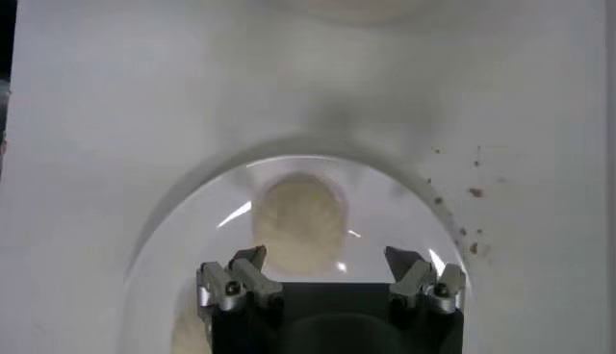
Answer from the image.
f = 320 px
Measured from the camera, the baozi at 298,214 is 279 millimetres away.
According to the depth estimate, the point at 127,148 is 279 millimetres from the camera.
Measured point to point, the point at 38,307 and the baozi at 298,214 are 234 millimetres apart.
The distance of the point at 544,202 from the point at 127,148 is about 397 millimetres.
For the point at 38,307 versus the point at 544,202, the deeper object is the point at 544,202.
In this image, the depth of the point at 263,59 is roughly 293 millimetres.
